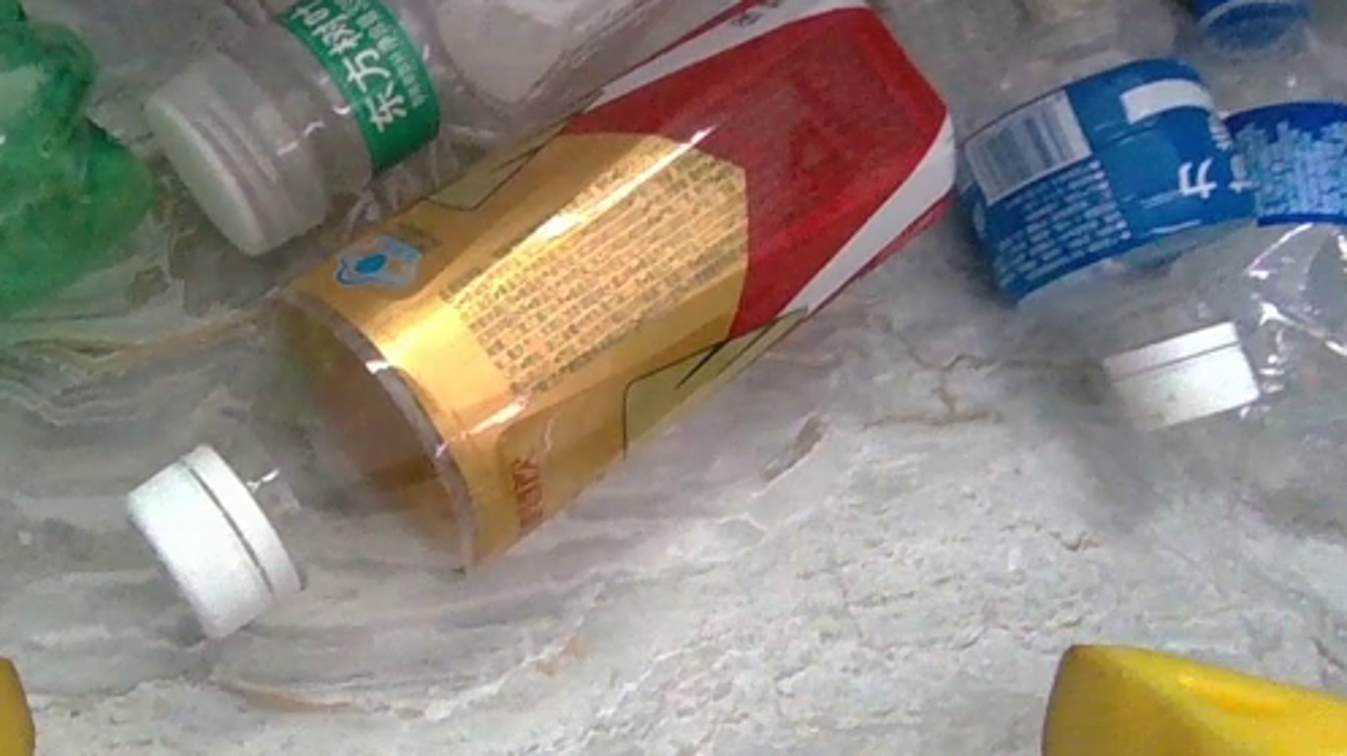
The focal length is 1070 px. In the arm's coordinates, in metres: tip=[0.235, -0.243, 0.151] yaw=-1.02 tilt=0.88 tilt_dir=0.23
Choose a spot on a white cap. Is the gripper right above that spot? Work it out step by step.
White cap: pixel (199, 516)
Where the gripper would land: (295, 720)
Gap right in the image: about -0.026 m
Gap up in the image: about 0.031 m
Image right, in the arm's axes = (cos(yaw), sin(yaw)) = (cos(-1.02), sin(-1.02)) = (0.523, -0.852)
Image up, in the arm's axes = (-sin(yaw), cos(yaw)) = (0.852, 0.523)
Move = gap right * image right + gap up * image up = -0.026 * (0.523, -0.852) + 0.031 * (0.852, 0.523) = (0.013, 0.038) m
New position = tip + move = (0.235, -0.243) + (0.013, 0.038) = (0.248, -0.205) m
Length of the move = sqrt(0.013^2 + 0.038^2) = 0.040 m
Lined up (within 0.02 m)? 0.040 >= 0.02, so no
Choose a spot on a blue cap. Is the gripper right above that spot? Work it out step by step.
Blue cap: pixel (1253, 1)
Where the gripper would land: (295, 720)
Gap right in the image: about 0.282 m
Gap up in the image: about 0.217 m
Image right, in the arm's axes = (cos(yaw), sin(yaw)) = (cos(-1.02), sin(-1.02)) = (0.523, -0.852)
Image up, in the arm's axes = (-sin(yaw), cos(yaw)) = (0.852, 0.523)
Move = gap right * image right + gap up * image up = 0.282 * (0.523, -0.852) + 0.217 * (0.852, 0.523) = (0.332, -0.127) m
New position = tip + move = (0.235, -0.243) + (0.332, -0.127) = (0.567, -0.370) m
Length of the move = sqrt(0.332^2 + (-0.127)^2) = 0.355 m
Lined up (within 0.02 m)? 0.355 >= 0.02, so no
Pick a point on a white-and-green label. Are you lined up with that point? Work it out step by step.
White-and-green label: pixel (345, 25)
Where the gripper would land: (295, 720)
Gap right in the image: about -0.008 m (as if seen from straight overhead; perspective puts the point's pixel right of the landing spot)
Gap up in the image: about 0.130 m
Image right, in the arm's axes = (cos(yaw), sin(yaw)) = (cos(-1.02), sin(-1.02)) = (0.523, -0.852)
Image up, in the arm's axes = (-sin(yaw), cos(yaw)) = (0.852, 0.523)
Move = gap right * image right + gap up * image up = -0.008 * (0.523, -0.852) + 0.130 * (0.852, 0.523) = (0.107, 0.075) m
New position = tip + move = (0.235, -0.243) + (0.107, 0.075) = (0.342, -0.168) m
Length of the move = sqrt(0.107^2 + 0.075^2) = 0.131 m
Lined up (within 0.02 m)? 0.131 >= 0.02, so no
